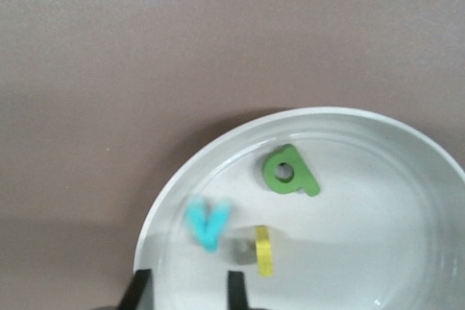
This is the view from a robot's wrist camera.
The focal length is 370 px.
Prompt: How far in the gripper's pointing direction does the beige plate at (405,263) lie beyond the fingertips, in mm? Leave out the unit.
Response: 59

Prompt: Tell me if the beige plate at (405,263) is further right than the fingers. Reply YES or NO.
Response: YES

